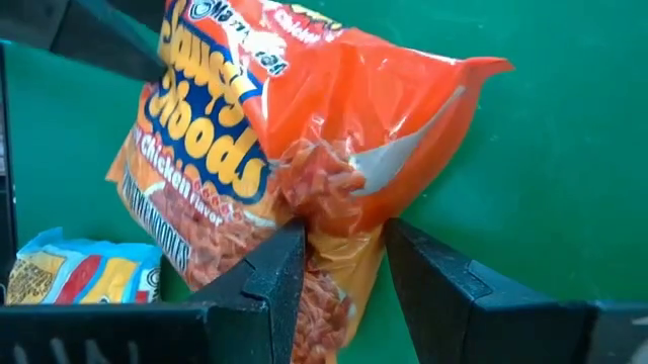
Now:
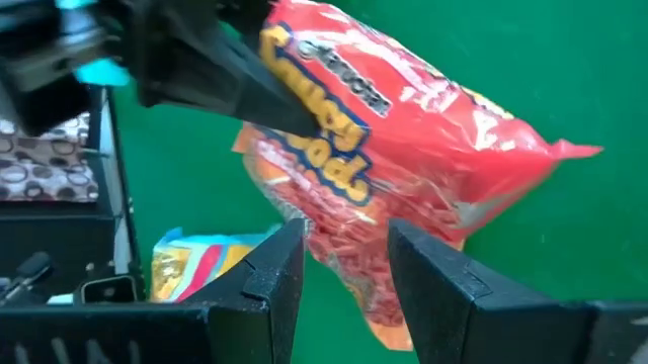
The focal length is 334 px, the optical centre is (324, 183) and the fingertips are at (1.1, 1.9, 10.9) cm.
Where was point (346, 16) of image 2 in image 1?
out of view
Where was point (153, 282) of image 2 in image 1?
[6, 299]
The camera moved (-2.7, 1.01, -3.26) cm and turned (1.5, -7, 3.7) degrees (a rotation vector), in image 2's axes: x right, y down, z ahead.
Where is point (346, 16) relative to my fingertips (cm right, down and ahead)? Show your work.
Match in image 1: out of view, so can't triangulate
Depth ≈ 13.9 cm
Right of the camera = (x - centre x) · depth / focal length = (346 - 324) · 13.9 / 334 = 0.9 cm
Down from the camera = (y - centre y) · depth / focal length = (16 - 183) · 13.9 / 334 = -7.0 cm
From the fingertips = (right, down, depth) - fingertips = (0.9, -7.0, 13.9) - (1.1, 1.9, 10.9) = (-0.2, -8.9, 3.0) cm
Would the fingertips close on that exact spot? no
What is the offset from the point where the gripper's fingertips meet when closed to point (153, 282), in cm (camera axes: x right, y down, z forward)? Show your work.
Match in image 1: (6, 299)
Lens distortion: small
Without the rotation = (6, 299) rotated by (-1.5, 7, -3.7) degrees = (81, 314)
Shift in x = 81 - 153 = -72 px
Pixels from centre = 81 - 324 = -243 px
Depth = (focal length · move right - pixels from centre · move ahead) / shift = (334 · (-2.7) - (-243) · (-3.26)) / (-72) = (-901.8 - 792.18) / (-72) = -1693.98 / (-72) = 23.5 cm
Right of the camera ≈ -12.2 cm
Down from the camera ≈ 7.1 cm
From the fingertips = (right, down, depth) - fingertips = (-12.2, 7.1, 23.5) - (1.1, 1.9, 10.9) = (-13.3, 5.2, 12.6) cm
Would the fingertips close on that exact spot? no
